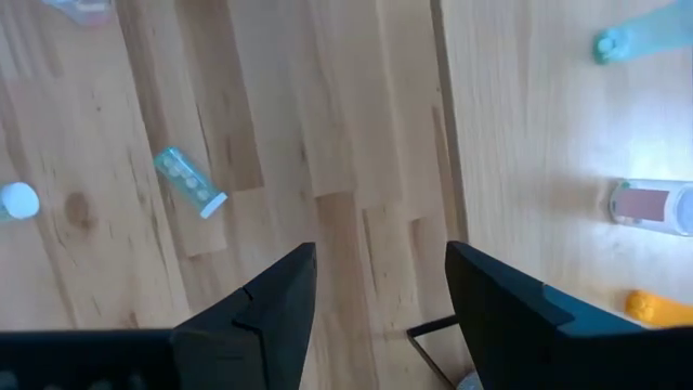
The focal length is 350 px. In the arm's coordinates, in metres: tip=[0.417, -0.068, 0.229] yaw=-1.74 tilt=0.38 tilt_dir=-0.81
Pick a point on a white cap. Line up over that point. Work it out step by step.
White cap: pixel (17, 194)
Spot straight below the gripper: (308, 200)
Error right in the image ≈ -0.220 m
Error up in the image ≈ 0.010 m
Image right, in the arm's axes = (cos(yaw), sin(yaw)) = (cos(-1.74), sin(-1.74)) = (-0.168, -0.986)
Image up, in the arm's axes = (-sin(yaw), cos(yaw)) = (0.986, -0.168)
Move = error right × image right + error up × image up = -0.220 × (-0.168, -0.986) + 0.010 × (0.986, -0.168) = (0.047, 0.215) m
Goal = tip + move = (0.417, -0.068) + (0.047, 0.215) = (0.464, 0.147) m
Distance to move = √(0.047² + 0.215²) = 0.220 m
Lined up to begin with (within 0.02 m)? 0.220 ≥ 0.02, so no
